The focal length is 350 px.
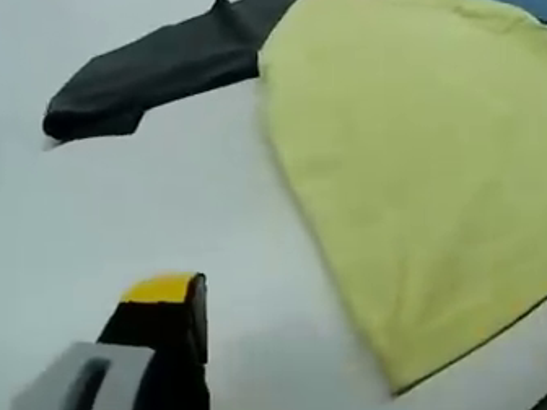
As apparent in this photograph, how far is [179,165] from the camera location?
0.747 feet

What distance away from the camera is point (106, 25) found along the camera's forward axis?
37.4 centimetres

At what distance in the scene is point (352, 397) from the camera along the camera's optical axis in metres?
0.139

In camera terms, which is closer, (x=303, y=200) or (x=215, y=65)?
(x=303, y=200)

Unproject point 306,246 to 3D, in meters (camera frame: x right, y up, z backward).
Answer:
(0.017, -0.022, -0.185)

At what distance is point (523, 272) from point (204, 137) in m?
0.221

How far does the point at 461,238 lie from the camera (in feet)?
0.552

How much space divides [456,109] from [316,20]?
17.0 cm

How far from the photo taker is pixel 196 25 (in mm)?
322

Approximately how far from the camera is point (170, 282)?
10.8 cm

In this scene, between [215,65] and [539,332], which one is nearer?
[539,332]

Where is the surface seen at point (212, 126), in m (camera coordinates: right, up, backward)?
(-0.046, 0.055, -0.244)

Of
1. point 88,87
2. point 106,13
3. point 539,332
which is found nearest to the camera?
point 539,332

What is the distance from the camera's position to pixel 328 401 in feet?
0.460

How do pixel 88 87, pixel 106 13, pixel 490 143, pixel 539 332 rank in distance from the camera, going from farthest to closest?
pixel 106 13
pixel 88 87
pixel 490 143
pixel 539 332

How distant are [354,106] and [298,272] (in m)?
0.126

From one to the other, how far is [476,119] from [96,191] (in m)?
0.281

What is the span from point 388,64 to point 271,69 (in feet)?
0.320

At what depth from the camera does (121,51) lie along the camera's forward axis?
0.312m

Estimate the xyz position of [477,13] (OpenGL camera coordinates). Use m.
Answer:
(0.219, 0.211, -0.288)

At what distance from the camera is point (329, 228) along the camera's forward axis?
0.187 meters

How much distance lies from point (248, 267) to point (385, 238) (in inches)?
2.94

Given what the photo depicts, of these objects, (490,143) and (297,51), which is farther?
(297,51)
